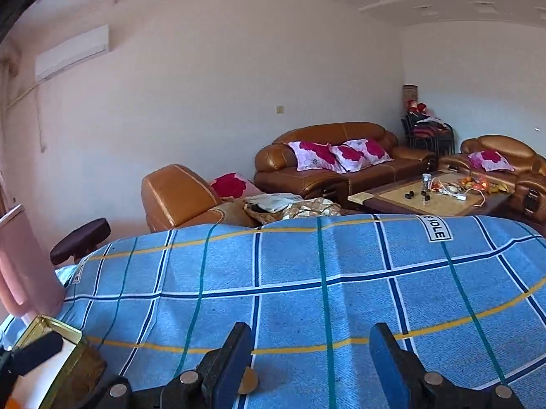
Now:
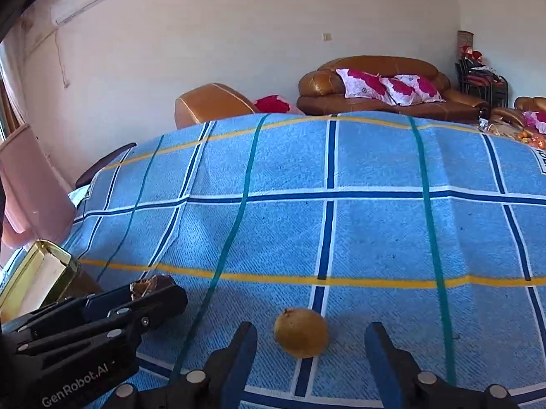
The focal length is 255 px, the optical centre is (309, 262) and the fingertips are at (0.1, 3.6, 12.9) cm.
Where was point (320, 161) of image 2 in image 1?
[249, 267]
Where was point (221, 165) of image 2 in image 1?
[182, 268]
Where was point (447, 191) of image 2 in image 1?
[339, 278]
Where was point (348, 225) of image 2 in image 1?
[268, 312]
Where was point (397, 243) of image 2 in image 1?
[302, 322]
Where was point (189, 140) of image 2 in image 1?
[157, 245]
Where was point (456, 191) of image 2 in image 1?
[347, 277]
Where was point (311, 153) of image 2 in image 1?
[243, 261]
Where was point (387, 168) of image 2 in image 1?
[295, 268]
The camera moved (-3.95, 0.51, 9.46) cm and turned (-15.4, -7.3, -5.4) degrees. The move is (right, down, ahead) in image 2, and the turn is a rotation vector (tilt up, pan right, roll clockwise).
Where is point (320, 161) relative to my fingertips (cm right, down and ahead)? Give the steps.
Same point in image 1: (249, 267)
Lens distortion: small
With the camera's turn undone = (249, 267) rotated by (15.4, 7.3, 5.4) degrees = (284, 193)
Parallax in x = 284 - 320 = -36 px
Pixels from centre = 284 - 309 = -25 px
Depth = (focal length * move right - pixels from centre * move ahead) / parallax = (255 * (-3.95) - (-25) * 9.46) / (-36) = (-1007.25 - (-236.5)) / (-36) = -770.75 / (-36) = 21.4 cm
Right of the camera ≈ 1.0 cm
Down from the camera ≈ -9.0 cm
Offset = (right, down, depth) - fingertips = (1.0, -9.0, 21.4) - (0.1, 3.6, 12.9) = (0.9, -12.6, 8.5) cm
Between the fingers? no
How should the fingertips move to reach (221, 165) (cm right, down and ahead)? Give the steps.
Same point in image 1: (182, 268)
Lens distortion: too large to triangulate
Estimated depth ≈ 23.3 cm
Right of the camera ≈ -8.8 cm
Down from the camera ≈ -9.8 cm
Offset = (right, down, depth) - fingertips = (-8.8, -9.8, 23.3) - (0.1, 3.6, 12.9) = (-8.9, -13.4, 10.4) cm
Between the fingers? no
